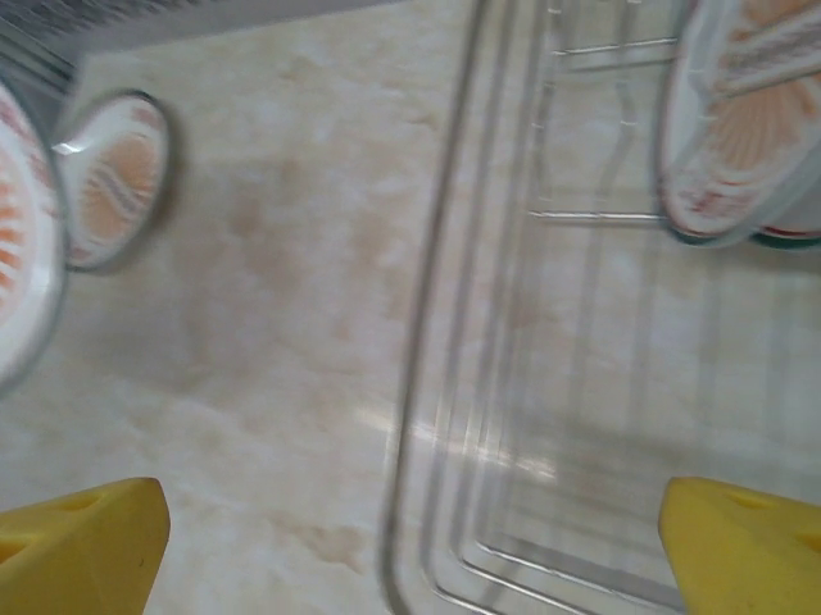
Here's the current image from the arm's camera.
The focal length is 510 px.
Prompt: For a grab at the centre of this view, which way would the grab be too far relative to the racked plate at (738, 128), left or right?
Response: left

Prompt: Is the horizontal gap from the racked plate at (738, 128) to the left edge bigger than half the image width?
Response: yes

